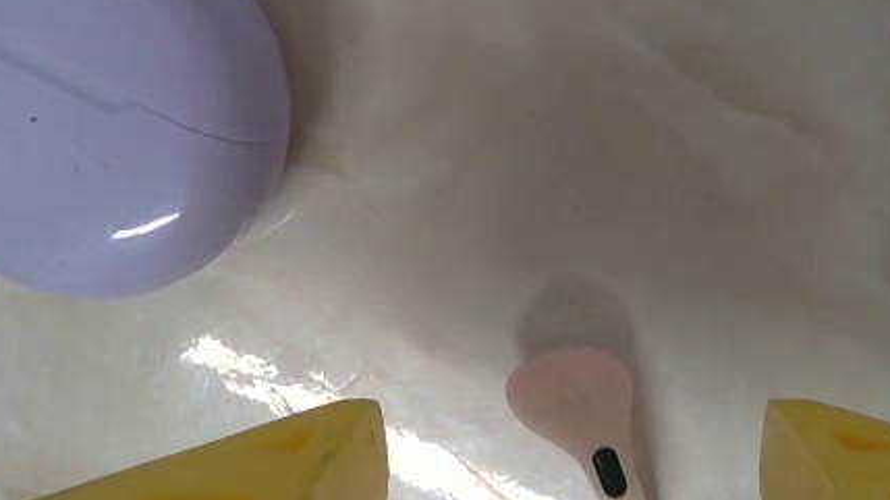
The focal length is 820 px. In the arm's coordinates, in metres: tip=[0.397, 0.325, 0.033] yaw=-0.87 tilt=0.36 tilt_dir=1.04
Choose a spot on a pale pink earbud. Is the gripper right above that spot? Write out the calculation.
Pale pink earbud: at (571, 397)
Spot straight below the gripper: (586, 389)
Error right in the image ≈ -0.002 m
Error up in the image ≈ -0.001 m
Image right, in the arm's axes = (cos(yaw), sin(yaw)) = (cos(-0.87), sin(-0.87)) = (0.645, -0.764)
Image up, in the arm's axes = (-sin(yaw), cos(yaw)) = (0.764, 0.645)
Move = error right × image right + error up × image up = -0.002 × (0.645, -0.764) + (-0.001) × (0.764, 0.645) = (-0.002, 0.001) m
Target = tip + move = (0.397, 0.325) + (-0.002, 0.001) = (0.395, 0.326) m
Length of the move = √((-0.002)² + 0.001²) = 0.002 m
Lined up (within 0.02 m)? 0.002 < 0.02, so yes
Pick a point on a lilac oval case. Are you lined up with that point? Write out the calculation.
Lilac oval case: at (100, 102)
Spot straight below the gripper: (586, 389)
Error right in the image ≈ -0.056 m
Error up in the image ≈ 0.038 m
Image right, in the arm's axes = (cos(yaw), sin(yaw)) = (cos(-0.87), sin(-0.87)) = (0.645, -0.764)
Image up, in the arm's axes = (-sin(yaw), cos(yaw)) = (0.764, 0.645)
Move = error right × image right + error up × image up = -0.056 × (0.645, -0.764) + 0.038 × (0.764, 0.645) = (-0.007, 0.067) m
Target = tip + move = (0.397, 0.325) + (-0.007, 0.067) = (0.390, 0.392) m
Length of the move = √((-0.007)² + 0.067²) = 0.067 m
Lined up (within 0.02 m)? 0.067 ≥ 0.02, so no
